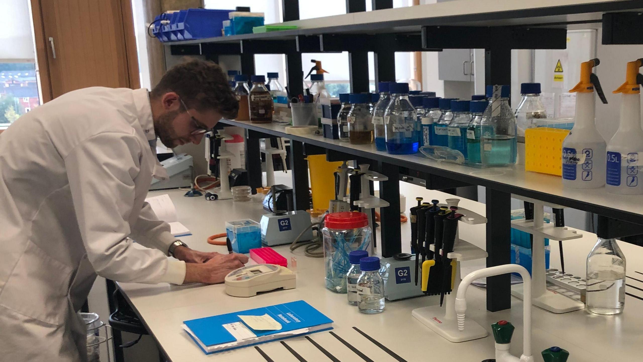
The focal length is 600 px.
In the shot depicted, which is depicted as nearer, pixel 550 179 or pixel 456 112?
pixel 550 179

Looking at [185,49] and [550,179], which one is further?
[185,49]

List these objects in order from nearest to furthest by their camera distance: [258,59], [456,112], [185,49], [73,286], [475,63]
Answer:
[456,112] < [73,286] < [185,49] < [475,63] < [258,59]

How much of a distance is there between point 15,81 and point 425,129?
12.9 feet

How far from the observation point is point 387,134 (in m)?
1.86

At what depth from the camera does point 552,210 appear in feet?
5.90

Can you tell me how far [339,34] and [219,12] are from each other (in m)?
1.55

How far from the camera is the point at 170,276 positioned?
194cm

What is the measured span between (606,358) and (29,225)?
5.36 feet

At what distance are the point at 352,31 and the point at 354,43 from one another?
9.4 inches

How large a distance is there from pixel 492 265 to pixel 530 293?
335 millimetres

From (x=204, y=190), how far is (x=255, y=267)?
5.75ft

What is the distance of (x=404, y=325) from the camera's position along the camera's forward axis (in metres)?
1.67

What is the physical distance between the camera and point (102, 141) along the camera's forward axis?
5.63 feet

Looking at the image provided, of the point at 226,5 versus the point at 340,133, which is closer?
the point at 340,133

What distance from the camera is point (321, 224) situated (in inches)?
97.2

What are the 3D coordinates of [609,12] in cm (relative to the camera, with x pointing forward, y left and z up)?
(115, -55, 32)

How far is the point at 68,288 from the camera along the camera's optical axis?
6.31ft

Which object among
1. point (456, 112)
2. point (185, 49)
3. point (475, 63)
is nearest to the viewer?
point (456, 112)

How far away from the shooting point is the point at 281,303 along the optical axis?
6.15 feet

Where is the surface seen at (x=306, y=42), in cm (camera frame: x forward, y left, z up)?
(237, 6, 54)

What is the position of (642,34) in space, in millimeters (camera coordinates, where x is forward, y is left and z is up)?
(1179, -626, 286)

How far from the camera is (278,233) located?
99.8 inches
